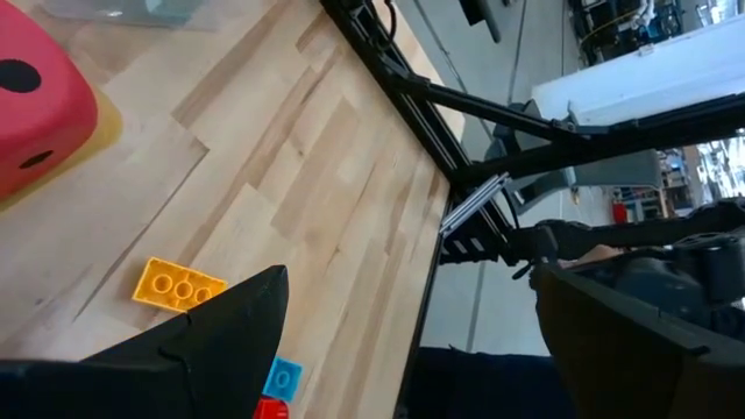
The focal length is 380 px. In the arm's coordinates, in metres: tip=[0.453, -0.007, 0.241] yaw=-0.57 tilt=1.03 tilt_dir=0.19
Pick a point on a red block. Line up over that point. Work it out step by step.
Red block: pixel (48, 100)
Going straight down, the gripper lands at: (117, 303)
Error right in the picture ≈ -0.072 m
Error up in the picture ≈ 0.092 m
Picture right, in the arm's axes = (cos(yaw), sin(yaw)) = (cos(-0.57), sin(-0.57)) = (0.842, -0.540)
Picture up, in the arm's axes = (-sin(yaw), cos(yaw)) = (0.540, 0.842)
Move = error right * picture right + error up * picture up = -0.072 * (0.842, -0.540) + 0.092 * (0.540, 0.842) = (-0.011, 0.116) m
Goal = tip + move = (0.453, -0.007) + (-0.011, 0.116) = (0.442, 0.109) m
Distance to move = sqrt((-0.011)^2 + 0.116^2) = 0.117 m
Lined up already (within 0.02 m)? 0.117 >= 0.02, so no
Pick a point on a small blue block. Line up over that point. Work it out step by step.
Small blue block: pixel (281, 388)
Going straight down, the gripper lands at: (117, 303)
Error right in the picture ≈ 0.131 m
Error up in the picture ≈ -0.068 m
Picture right, in the arm's axes = (cos(yaw), sin(yaw)) = (cos(-0.57), sin(-0.57)) = (0.842, -0.540)
Picture up, in the arm's axes = (-sin(yaw), cos(yaw)) = (0.540, 0.842)
Move = error right * picture right + error up * picture up = 0.131 * (0.842, -0.540) + (-0.068) * (0.540, 0.842) = (0.074, -0.128) m
Goal = tip + move = (0.453, -0.007) + (0.074, -0.128) = (0.527, -0.135) m
Distance to move = sqrt(0.074^2 + (-0.128)^2) = 0.148 m
Lined up already (within 0.02 m)? 0.148 >= 0.02, so no
